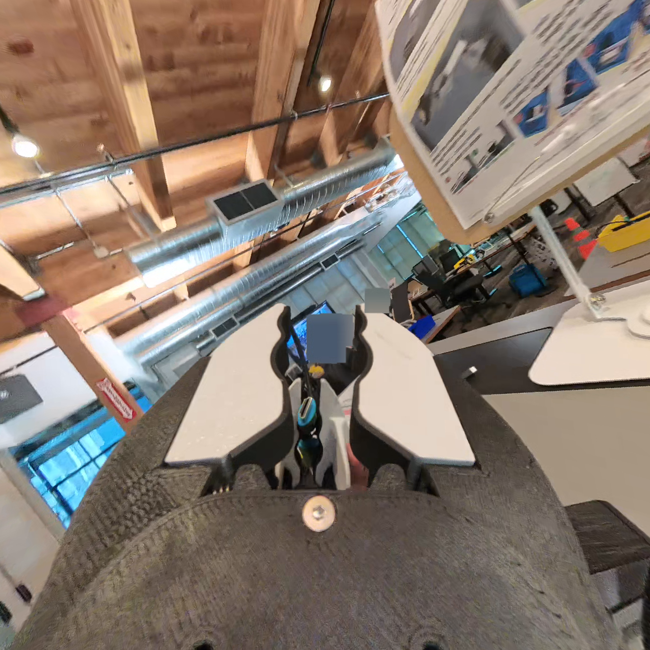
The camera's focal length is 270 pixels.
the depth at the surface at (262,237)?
around 4.610 m
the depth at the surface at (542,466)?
around 0.199 m
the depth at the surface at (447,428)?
around 0.070 m
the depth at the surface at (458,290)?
around 3.708 m
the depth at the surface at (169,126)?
around 2.292 m
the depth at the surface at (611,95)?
around 0.220 m
